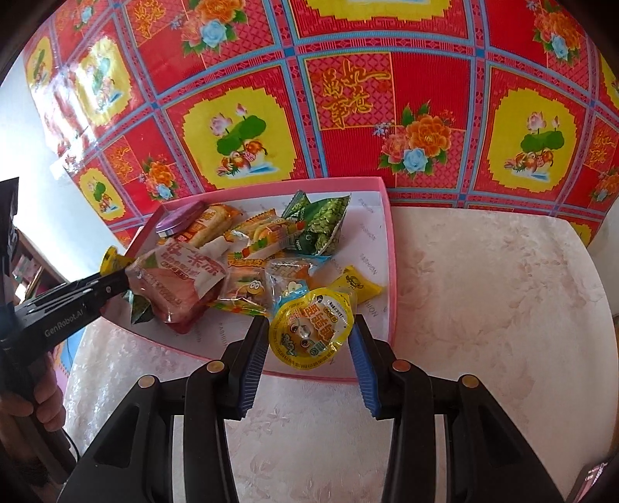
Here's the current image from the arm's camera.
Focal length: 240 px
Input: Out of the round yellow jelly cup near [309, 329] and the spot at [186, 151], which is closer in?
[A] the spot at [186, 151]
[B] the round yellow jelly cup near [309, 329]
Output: [B]
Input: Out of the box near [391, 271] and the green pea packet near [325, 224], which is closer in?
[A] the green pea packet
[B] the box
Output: [B]
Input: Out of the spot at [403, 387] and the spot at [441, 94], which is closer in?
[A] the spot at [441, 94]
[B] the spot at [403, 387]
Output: [B]
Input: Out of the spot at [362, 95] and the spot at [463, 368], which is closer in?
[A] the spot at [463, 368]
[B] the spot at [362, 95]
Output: [A]
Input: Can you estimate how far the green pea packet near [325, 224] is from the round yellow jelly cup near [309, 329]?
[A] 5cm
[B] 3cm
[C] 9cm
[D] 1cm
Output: [C]
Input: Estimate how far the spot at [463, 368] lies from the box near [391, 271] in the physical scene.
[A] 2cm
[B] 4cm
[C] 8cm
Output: [C]
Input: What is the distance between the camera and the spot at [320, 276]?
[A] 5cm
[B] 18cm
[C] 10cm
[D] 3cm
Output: [B]
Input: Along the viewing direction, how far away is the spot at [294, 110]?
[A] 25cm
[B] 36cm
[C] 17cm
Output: [C]
